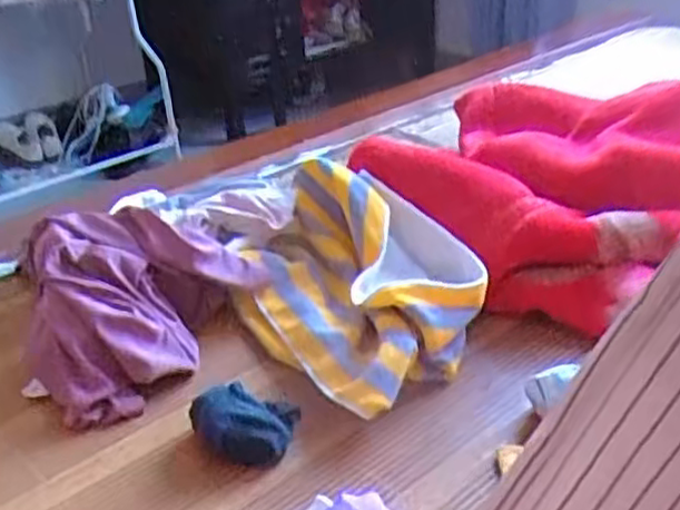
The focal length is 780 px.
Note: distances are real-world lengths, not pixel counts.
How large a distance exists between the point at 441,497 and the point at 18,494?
35.0 cm

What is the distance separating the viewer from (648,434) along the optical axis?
1.006 ft

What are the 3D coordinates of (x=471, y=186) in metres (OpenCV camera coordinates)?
(0.142, -0.074, 0.849)

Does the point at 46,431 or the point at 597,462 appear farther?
the point at 46,431

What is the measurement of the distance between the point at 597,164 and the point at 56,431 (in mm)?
644

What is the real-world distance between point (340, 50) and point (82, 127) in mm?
959

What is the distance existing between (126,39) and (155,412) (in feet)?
7.38

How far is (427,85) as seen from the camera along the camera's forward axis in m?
1.41

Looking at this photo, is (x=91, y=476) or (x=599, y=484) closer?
(x=599, y=484)

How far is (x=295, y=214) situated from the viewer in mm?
965

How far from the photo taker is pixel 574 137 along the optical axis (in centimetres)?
97.7

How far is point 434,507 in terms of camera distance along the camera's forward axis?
0.62 m

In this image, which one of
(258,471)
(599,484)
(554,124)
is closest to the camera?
(599,484)

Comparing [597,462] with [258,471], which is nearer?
[597,462]

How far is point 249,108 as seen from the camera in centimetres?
292.0

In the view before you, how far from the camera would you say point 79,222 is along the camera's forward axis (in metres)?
0.87

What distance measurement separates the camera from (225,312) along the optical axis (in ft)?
2.74

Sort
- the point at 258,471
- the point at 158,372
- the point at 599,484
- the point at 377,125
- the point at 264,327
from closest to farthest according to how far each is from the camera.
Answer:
the point at 599,484 → the point at 258,471 → the point at 158,372 → the point at 264,327 → the point at 377,125

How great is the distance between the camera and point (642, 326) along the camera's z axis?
315 millimetres

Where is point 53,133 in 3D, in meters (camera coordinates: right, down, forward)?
(-0.998, -0.425, 2.737)

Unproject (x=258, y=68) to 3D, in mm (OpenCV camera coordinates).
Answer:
(-269, -618, 2600)

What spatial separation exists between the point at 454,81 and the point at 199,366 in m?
0.87

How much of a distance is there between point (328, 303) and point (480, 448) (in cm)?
24.1
